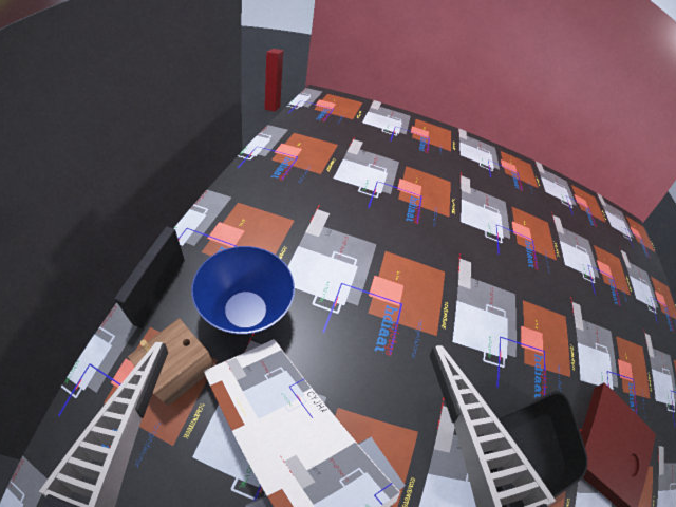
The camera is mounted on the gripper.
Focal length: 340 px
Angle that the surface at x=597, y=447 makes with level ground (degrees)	0°
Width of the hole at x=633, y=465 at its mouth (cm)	3.8 cm
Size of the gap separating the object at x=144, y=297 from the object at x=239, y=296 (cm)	5.7 cm
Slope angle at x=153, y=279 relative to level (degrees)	90°
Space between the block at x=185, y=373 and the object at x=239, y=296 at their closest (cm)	2.0 cm
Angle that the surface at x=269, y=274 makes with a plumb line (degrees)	31°
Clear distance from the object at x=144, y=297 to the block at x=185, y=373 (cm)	5.2 cm
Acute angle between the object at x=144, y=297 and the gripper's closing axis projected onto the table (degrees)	73°
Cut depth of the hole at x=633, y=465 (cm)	0.5 cm
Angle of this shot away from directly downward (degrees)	40°
